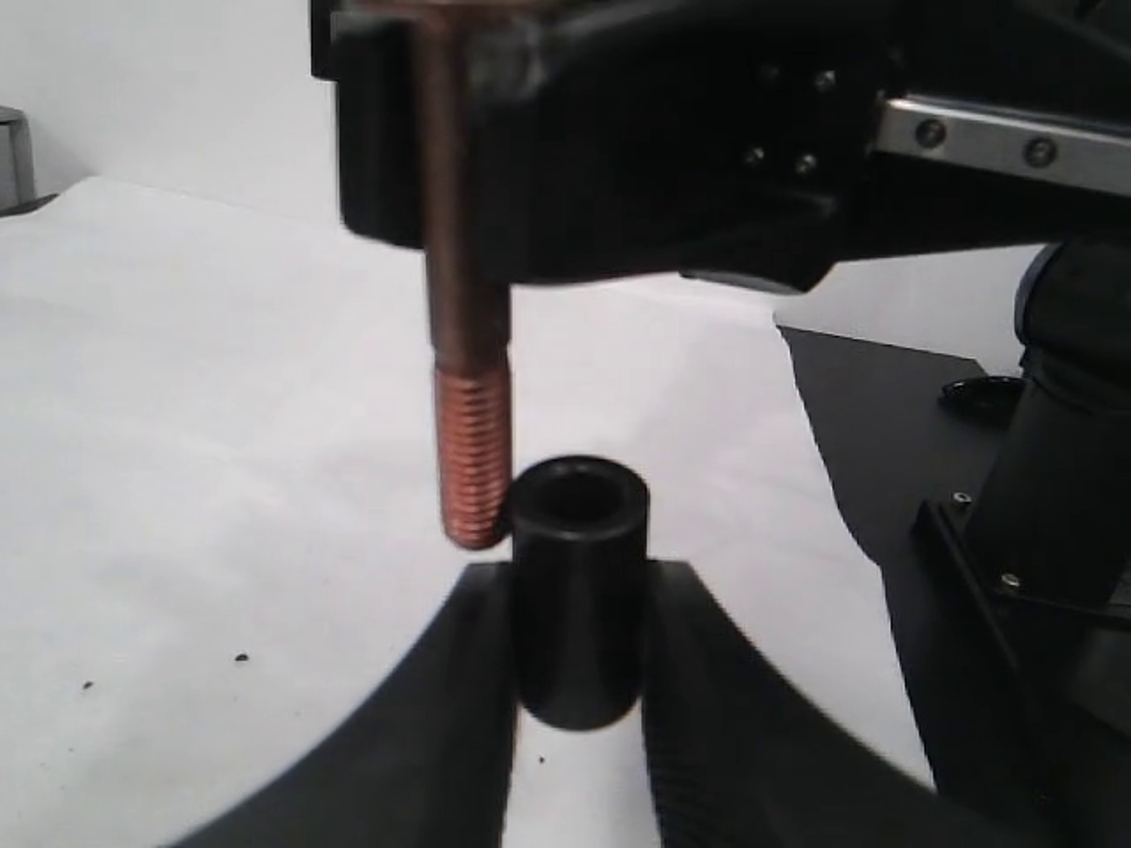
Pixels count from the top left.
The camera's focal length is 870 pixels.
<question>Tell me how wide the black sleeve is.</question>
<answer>1.7 centimetres</answer>
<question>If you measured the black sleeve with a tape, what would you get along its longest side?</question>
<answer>3.5 centimetres</answer>
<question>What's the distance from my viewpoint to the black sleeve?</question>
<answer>10.6 centimetres</answer>
